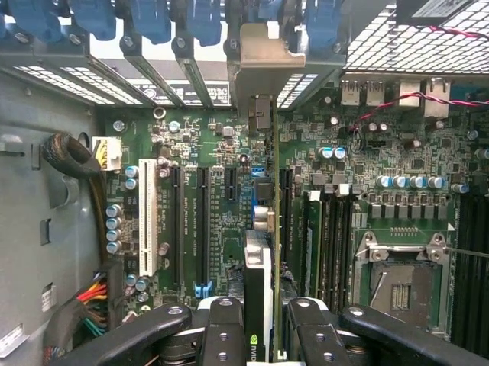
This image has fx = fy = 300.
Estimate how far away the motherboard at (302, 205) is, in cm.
23.4
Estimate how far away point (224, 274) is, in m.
0.24
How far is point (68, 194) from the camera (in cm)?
18.2
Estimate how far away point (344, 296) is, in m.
0.23
